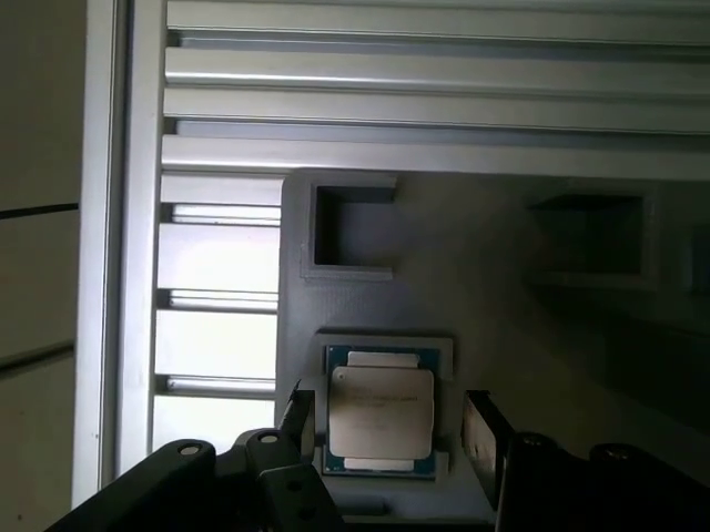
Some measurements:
The cpu @ (379, 411) has a depth from the camera of 17.8 cm.
When the surface at (120, 481) and the surface at (538, 358) are compared by distance to the camera, the closer is the surface at (120, 481).
The surface at (462, 484) lies at roughly 19.4 cm from the camera.
The camera sees the surface at (363, 429) at a depth of 17.8 cm.
